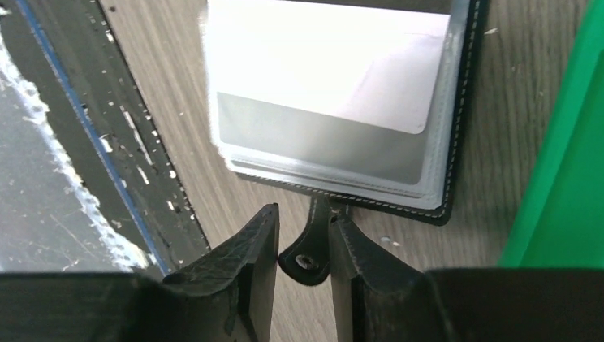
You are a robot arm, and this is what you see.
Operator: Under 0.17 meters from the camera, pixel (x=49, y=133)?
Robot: no
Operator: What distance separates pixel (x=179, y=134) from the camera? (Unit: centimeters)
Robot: 19.7 centimeters
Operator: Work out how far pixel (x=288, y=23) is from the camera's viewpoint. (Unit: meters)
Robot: 0.120 meters
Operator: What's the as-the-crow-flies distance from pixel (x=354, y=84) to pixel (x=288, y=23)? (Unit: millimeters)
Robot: 31 millimeters
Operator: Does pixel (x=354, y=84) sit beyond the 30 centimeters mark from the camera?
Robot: no
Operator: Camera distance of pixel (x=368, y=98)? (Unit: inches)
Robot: 4.6 inches
